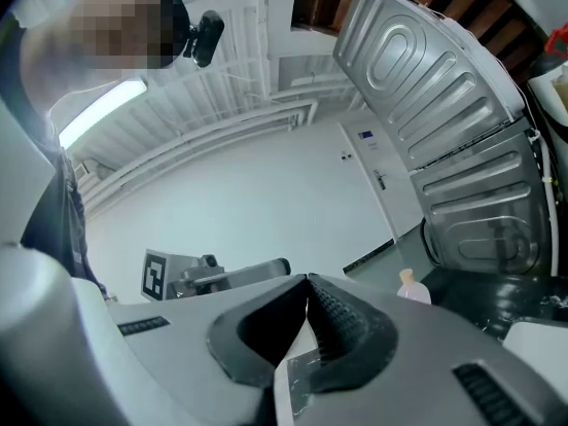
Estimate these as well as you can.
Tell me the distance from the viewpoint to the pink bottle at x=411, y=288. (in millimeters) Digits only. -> 287
